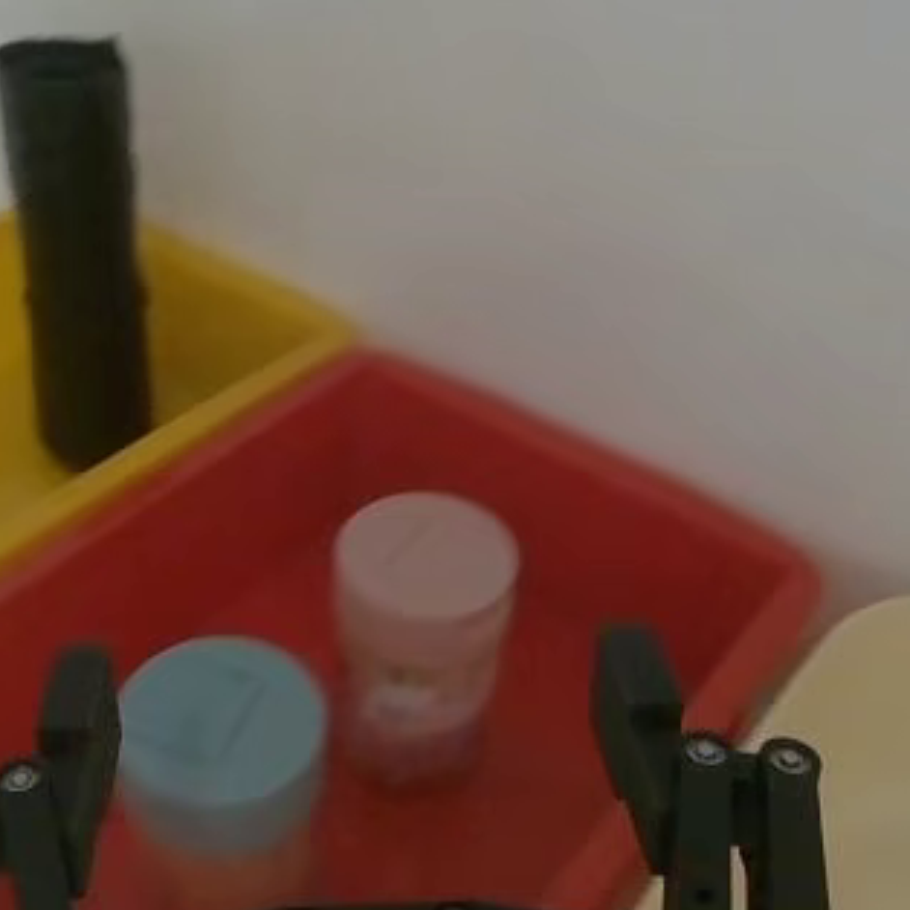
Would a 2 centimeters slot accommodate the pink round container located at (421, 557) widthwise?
No

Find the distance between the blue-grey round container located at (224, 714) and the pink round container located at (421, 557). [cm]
7.5

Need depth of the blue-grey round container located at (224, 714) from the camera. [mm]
264

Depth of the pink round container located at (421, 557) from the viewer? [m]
0.310

